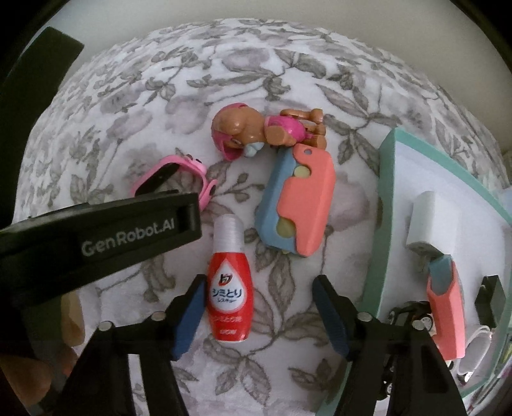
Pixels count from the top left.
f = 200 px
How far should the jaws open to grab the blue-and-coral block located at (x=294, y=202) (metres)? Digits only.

0.042

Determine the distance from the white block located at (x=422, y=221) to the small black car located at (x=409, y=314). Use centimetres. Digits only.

6.4

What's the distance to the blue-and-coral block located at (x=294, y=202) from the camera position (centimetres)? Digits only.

11.1

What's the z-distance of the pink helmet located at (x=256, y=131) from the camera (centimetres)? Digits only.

11.2

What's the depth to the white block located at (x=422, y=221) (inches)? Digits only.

4.1

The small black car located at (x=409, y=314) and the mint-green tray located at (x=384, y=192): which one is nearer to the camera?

small black car

